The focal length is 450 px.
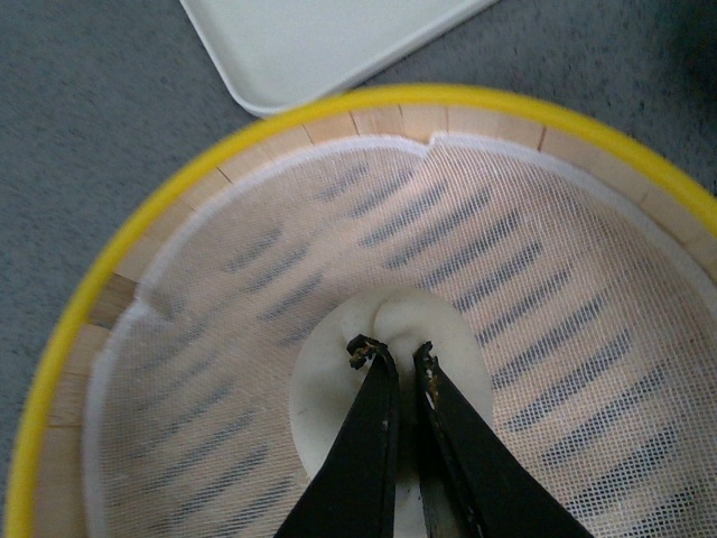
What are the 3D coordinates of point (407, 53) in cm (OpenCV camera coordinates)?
(2.5, -11.1, 22.3)

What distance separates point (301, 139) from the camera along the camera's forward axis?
163 mm

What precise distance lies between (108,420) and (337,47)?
0.675ft

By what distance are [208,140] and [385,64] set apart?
4.01 inches

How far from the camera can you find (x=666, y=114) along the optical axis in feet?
0.619

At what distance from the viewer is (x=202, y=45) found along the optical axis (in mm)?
273

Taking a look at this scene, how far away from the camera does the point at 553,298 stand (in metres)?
0.151

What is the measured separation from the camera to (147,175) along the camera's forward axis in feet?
0.803

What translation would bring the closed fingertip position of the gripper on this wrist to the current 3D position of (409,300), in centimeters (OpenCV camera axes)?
(0.3, -1.5, 0.4)

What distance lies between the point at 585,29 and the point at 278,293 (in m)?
0.189

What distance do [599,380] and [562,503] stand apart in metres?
0.039

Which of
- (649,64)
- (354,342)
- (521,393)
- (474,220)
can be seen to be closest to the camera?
(354,342)

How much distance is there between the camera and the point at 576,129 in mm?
132

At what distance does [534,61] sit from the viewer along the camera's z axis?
209 millimetres

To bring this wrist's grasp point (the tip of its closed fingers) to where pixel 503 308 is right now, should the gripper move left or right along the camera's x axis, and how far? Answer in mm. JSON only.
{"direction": "right", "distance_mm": 41}

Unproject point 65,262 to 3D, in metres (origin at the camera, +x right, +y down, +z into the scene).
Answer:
(-0.158, -0.007, 0.239)

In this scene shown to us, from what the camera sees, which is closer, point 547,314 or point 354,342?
point 354,342

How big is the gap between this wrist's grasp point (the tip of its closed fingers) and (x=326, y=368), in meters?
0.016

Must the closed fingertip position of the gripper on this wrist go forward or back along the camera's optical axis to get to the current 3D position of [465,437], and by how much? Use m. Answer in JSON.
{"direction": "back", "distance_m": 0.031}

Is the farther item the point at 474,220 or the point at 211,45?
the point at 211,45

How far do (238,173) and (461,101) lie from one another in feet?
0.270

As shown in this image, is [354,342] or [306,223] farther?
[306,223]

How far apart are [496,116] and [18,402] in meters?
0.251

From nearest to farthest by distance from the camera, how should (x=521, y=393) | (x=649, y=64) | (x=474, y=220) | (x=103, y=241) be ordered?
(x=521, y=393) < (x=474, y=220) < (x=649, y=64) < (x=103, y=241)

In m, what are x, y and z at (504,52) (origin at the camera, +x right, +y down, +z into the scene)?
(0.071, -0.108, 0.214)

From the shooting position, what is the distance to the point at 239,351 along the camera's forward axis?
0.553 ft

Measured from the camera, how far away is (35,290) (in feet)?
0.779
